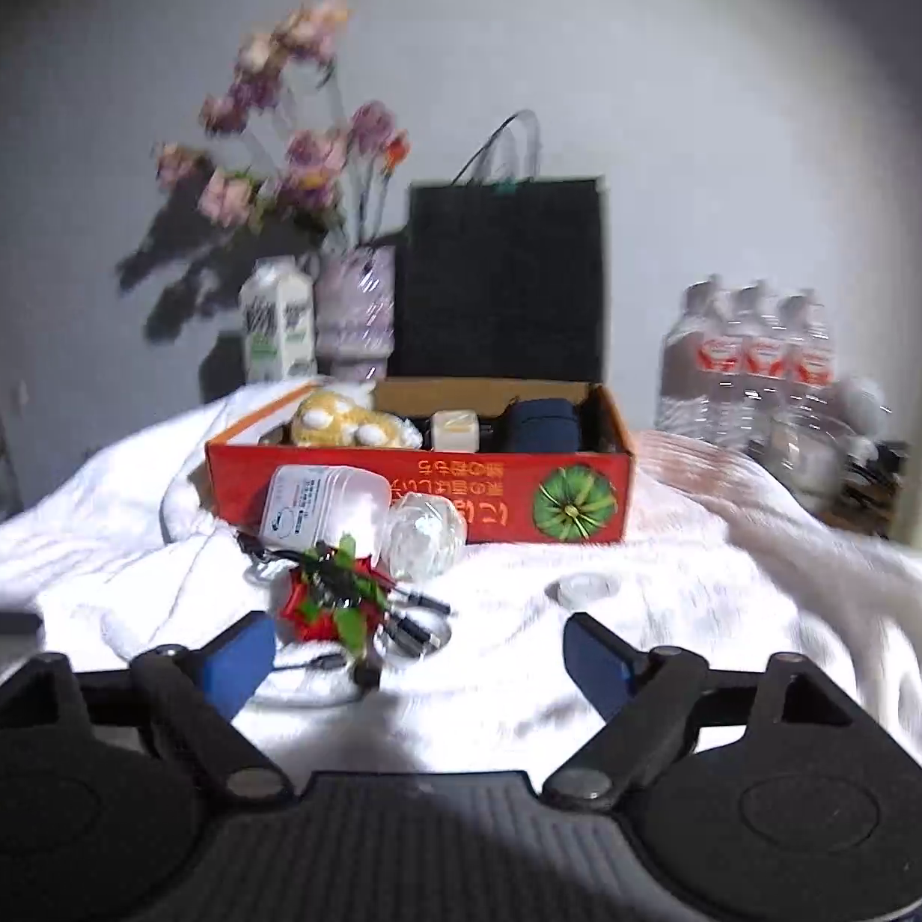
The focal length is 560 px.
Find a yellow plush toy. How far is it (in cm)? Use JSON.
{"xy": [345, 417], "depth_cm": 46.9}
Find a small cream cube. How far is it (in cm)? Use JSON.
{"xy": [455, 429], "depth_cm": 51.7}
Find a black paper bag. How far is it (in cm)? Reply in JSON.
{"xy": [506, 279], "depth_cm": 60.7}
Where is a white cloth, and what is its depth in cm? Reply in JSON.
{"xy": [682, 623], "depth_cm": 28.8}
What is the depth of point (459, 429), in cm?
51.6
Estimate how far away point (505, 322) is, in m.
0.623
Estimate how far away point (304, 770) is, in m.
0.212
